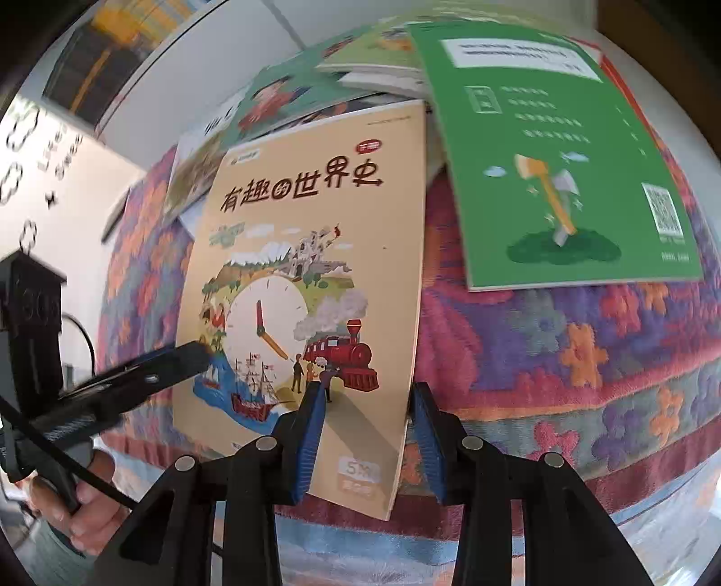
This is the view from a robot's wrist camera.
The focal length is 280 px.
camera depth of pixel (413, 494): 11 centimeters.
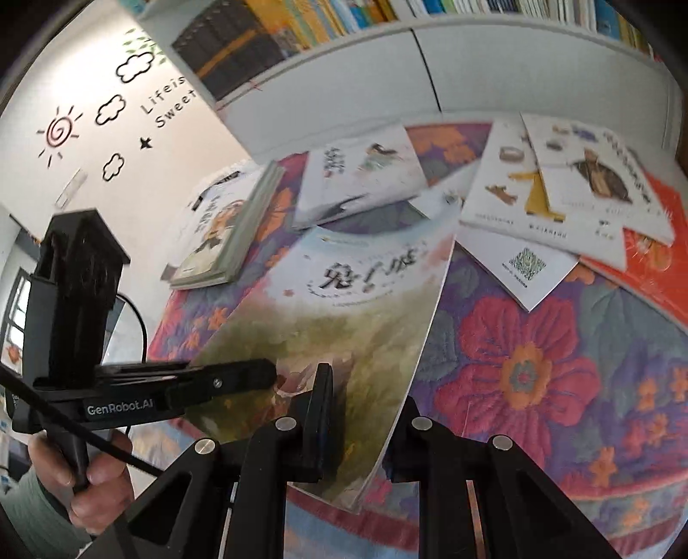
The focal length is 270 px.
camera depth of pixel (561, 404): 13 centimeters.
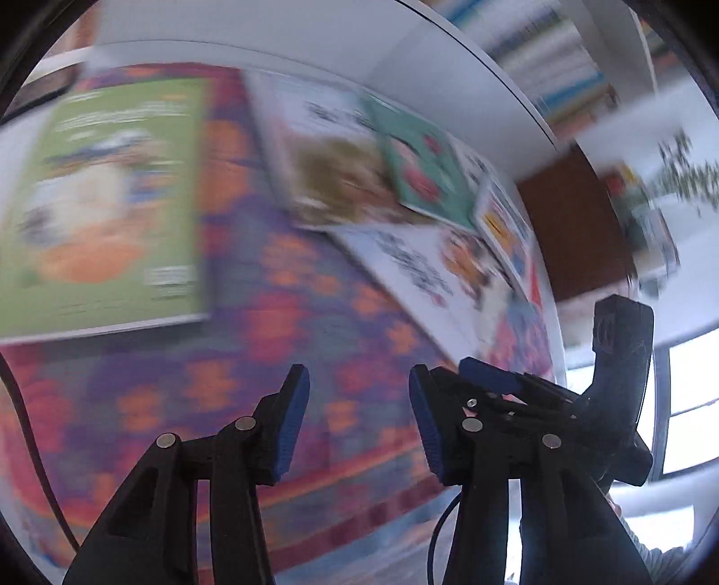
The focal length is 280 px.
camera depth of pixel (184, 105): 17 centimeters.
